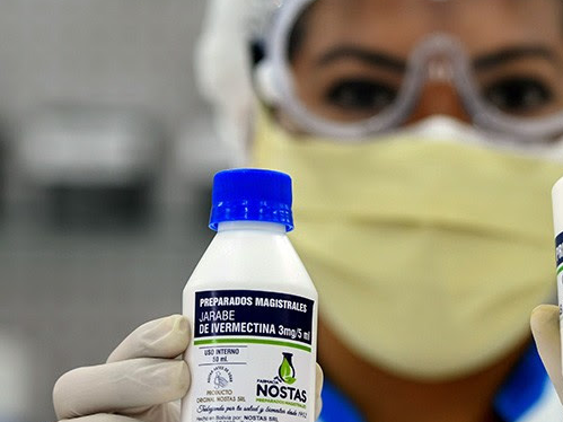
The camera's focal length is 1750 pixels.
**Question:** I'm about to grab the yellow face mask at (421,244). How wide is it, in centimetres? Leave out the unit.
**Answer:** 15.4

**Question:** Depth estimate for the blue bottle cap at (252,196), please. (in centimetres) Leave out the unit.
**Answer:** 59.3

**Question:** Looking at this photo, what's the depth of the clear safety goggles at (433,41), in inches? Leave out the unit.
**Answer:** 33.3

